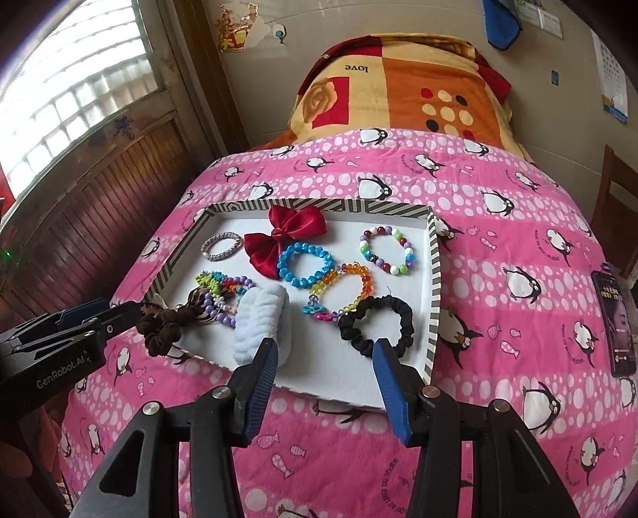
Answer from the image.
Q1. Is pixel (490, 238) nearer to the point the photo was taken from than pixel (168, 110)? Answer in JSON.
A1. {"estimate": true}

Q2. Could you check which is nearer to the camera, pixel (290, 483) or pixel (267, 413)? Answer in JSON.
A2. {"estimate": "pixel (290, 483)"}

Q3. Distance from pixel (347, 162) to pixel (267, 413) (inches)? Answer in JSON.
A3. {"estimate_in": 15.2}

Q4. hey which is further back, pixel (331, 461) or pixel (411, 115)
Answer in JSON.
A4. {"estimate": "pixel (411, 115)"}

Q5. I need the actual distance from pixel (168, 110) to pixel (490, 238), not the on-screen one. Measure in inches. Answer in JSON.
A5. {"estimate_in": 30.7}

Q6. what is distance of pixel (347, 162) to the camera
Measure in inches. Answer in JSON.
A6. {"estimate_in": 15.1}

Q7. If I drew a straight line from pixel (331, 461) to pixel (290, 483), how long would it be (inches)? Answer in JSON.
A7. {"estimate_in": 1.6}

